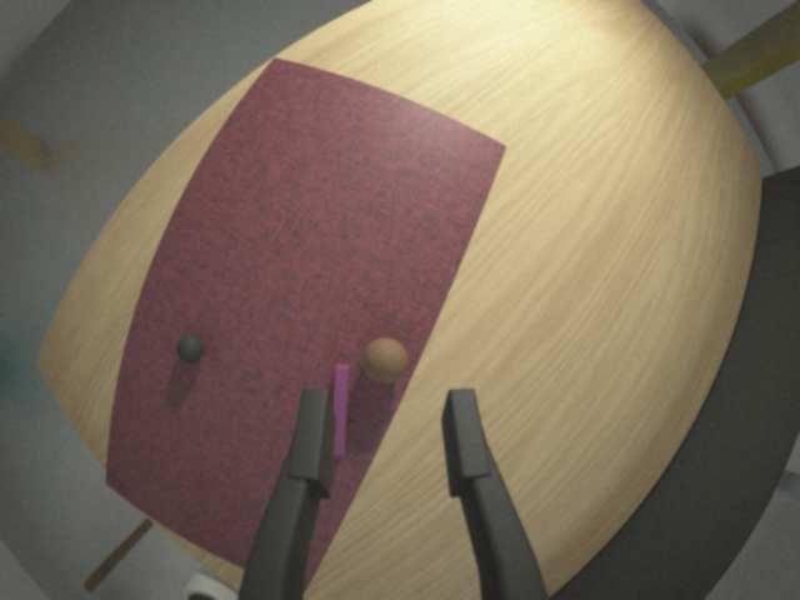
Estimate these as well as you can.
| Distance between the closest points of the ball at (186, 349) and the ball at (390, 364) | 15.7 centimetres |
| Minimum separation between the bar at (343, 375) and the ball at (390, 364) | 1.3 centimetres |
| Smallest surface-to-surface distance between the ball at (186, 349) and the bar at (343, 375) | 13.3 centimetres |
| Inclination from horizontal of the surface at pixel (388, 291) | 0° |
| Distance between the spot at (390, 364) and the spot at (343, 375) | 4.8 centimetres |
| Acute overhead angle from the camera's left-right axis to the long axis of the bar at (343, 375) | 85° |
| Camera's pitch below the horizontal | 83° |
